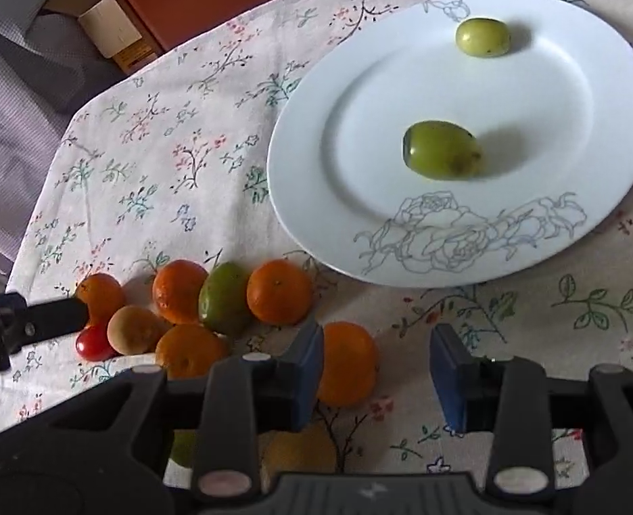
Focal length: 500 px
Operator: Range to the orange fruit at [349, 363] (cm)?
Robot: 17.9 cm
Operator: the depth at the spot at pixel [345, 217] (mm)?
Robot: 237 mm
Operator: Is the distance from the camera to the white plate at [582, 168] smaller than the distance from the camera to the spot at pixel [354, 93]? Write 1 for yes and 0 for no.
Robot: 1
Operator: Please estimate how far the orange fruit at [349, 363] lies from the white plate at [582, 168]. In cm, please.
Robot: 12.7 cm
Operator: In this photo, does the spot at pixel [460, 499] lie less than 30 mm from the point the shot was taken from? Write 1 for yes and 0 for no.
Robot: 0
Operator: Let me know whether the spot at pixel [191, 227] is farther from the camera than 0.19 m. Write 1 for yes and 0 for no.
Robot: 1
